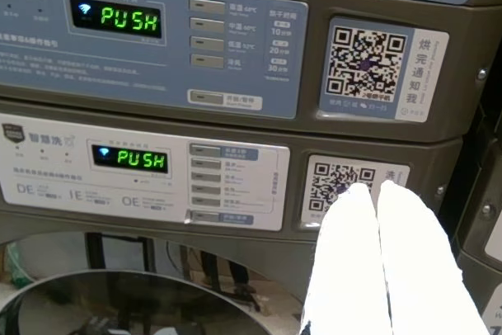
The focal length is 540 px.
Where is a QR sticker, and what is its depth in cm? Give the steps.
Position in the image: (367, 52)
Opposite edges: (330, 59), (401, 69)
Size in pixels = sqrt((401 - 330)^2 + (69 - 59)^2) = 72 px
Real size ≈ 6.2 cm
Depth = focal length * real size / size in pixels = 540 * 6.2 / 72 = 46.5 cm
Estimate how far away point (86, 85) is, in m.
0.457
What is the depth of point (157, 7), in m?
0.417
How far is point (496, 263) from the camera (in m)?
0.593
